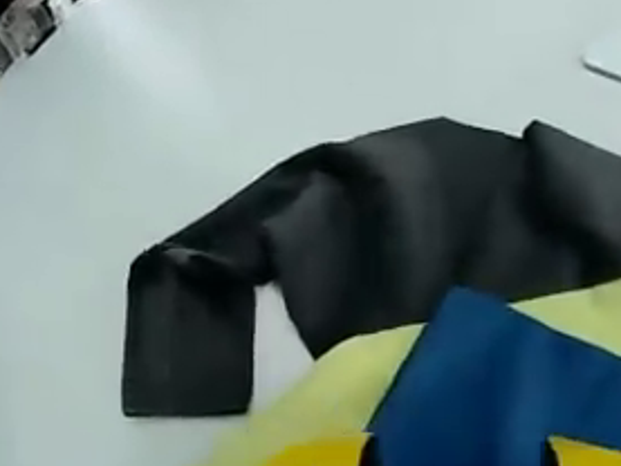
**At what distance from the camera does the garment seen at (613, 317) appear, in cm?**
14 cm

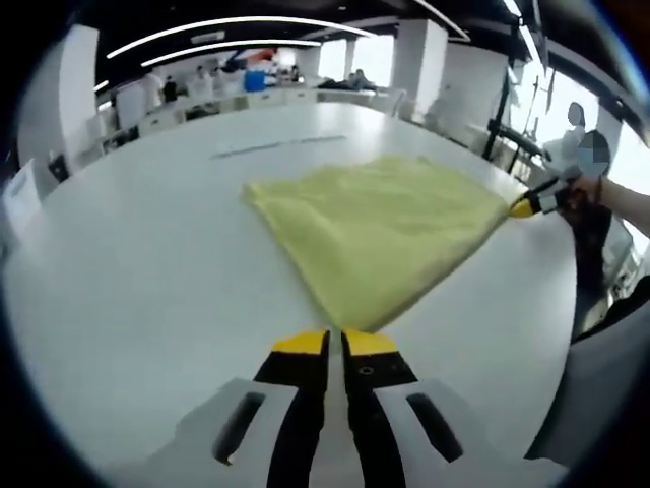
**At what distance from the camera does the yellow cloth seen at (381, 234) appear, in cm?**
20 cm

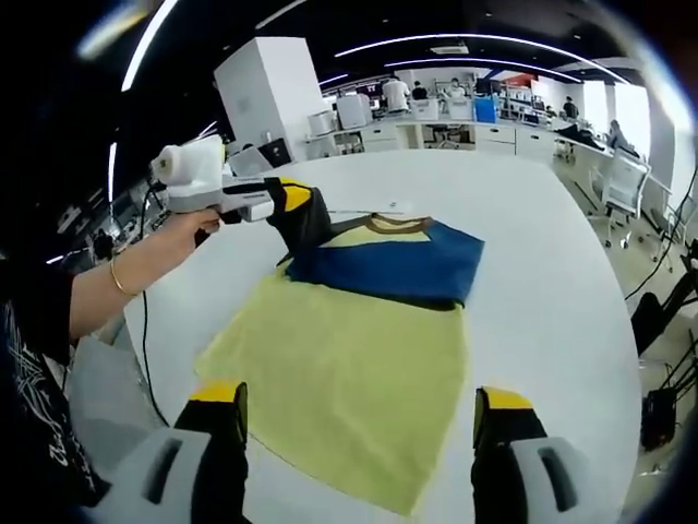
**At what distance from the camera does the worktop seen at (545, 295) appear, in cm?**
24 cm

